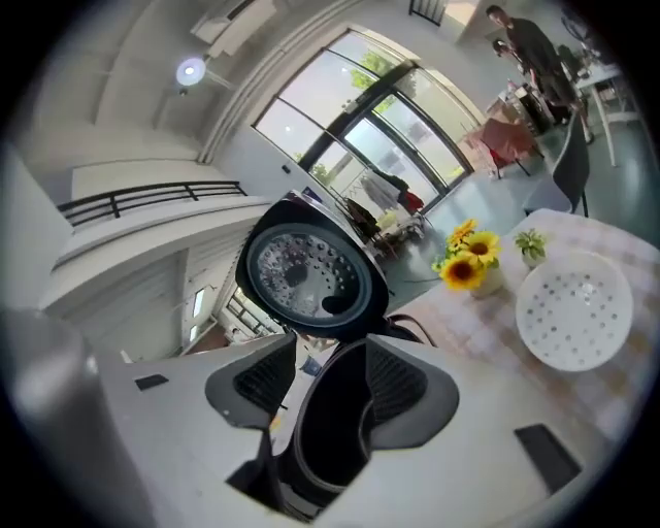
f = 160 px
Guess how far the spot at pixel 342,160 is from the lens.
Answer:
Around 2.82 m.
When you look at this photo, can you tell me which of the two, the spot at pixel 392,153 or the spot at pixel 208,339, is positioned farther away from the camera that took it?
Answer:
The spot at pixel 208,339.
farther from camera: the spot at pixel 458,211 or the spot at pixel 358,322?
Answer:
The spot at pixel 458,211.
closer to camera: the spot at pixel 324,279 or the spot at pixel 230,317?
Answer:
The spot at pixel 324,279.
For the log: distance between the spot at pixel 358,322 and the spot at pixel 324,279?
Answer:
Around 0.11 m.
